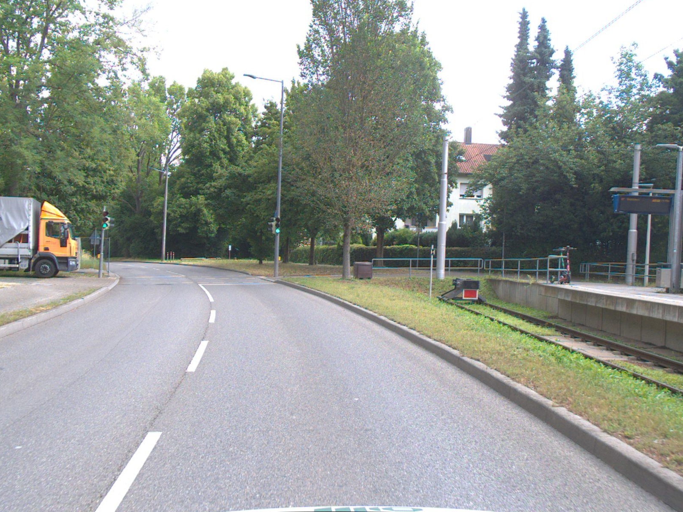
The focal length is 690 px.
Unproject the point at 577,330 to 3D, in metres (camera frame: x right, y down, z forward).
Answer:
(6.25, 1.88, 18.37)

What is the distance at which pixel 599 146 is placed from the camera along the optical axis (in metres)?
37.2

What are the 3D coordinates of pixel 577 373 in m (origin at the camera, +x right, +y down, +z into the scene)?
(2.71, 1.29, 7.96)

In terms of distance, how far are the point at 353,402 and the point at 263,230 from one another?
1477 inches

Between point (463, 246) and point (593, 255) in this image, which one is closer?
point (593, 255)

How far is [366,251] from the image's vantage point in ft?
174

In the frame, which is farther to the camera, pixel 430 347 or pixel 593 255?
pixel 593 255

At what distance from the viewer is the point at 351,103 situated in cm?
2945

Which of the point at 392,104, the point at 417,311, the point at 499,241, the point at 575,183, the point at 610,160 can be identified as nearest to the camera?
the point at 417,311

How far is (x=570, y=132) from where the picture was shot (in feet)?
123

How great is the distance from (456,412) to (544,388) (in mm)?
1053

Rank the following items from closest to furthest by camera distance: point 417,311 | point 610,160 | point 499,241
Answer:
point 417,311
point 610,160
point 499,241

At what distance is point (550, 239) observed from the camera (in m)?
40.5

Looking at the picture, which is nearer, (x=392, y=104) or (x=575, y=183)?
(x=392, y=104)

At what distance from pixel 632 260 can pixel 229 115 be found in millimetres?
52297

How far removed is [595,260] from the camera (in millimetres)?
40286

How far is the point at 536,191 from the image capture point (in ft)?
130

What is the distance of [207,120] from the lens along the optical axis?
7641 cm

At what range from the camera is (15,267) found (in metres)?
31.5

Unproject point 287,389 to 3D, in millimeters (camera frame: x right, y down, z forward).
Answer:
(-605, 1434, 7750)

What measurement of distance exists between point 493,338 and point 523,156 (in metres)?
32.1

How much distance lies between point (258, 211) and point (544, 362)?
3689cm

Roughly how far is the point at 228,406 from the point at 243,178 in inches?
1592
